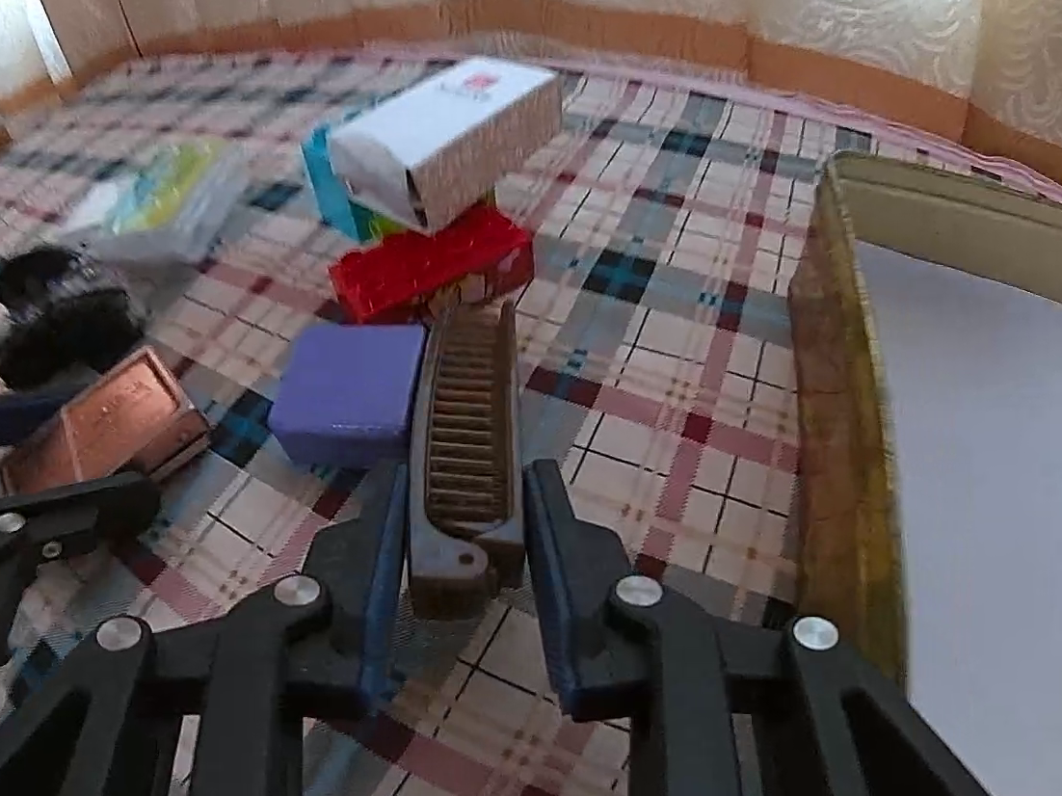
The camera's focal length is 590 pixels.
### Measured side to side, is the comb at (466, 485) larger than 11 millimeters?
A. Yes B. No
A

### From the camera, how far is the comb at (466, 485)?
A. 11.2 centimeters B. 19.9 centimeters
A

